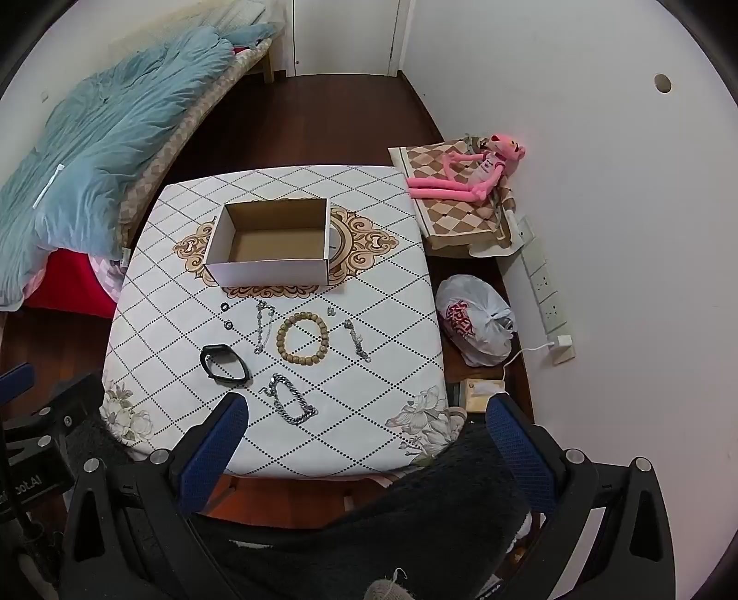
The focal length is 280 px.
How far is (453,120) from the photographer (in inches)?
43.30

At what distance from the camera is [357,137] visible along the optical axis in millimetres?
1317

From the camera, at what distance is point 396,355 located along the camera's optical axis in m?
0.397

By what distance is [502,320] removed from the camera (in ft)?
2.432

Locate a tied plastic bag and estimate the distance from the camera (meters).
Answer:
(475, 324), 0.723 meters

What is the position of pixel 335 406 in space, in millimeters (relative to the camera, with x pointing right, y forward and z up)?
(-42, 361, -122)

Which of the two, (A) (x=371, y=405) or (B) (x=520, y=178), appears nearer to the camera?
(A) (x=371, y=405)

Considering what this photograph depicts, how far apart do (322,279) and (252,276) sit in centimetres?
10.6

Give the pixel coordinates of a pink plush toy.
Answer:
(471, 174)

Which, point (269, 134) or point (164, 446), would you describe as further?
point (269, 134)

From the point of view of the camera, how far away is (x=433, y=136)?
136.1 centimetres

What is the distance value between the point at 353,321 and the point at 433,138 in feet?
4.744

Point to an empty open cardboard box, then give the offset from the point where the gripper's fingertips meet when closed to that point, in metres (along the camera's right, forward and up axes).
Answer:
(272,242), offset (-0.161, 0.325, 0.158)

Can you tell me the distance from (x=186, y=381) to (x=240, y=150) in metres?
1.362

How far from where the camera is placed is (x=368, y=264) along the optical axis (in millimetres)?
454

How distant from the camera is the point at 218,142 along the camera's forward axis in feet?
4.089

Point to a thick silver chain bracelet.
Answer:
(291,399)

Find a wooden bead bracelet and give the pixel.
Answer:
(302, 339)

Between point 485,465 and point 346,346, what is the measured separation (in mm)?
241

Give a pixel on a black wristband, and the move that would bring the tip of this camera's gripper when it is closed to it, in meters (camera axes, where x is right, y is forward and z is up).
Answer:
[224,363], offset (-0.204, 0.239, -0.035)

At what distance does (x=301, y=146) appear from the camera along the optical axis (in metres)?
1.252

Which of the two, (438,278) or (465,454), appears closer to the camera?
(465,454)

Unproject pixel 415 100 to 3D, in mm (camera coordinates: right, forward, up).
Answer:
(332, 1531, 1460)
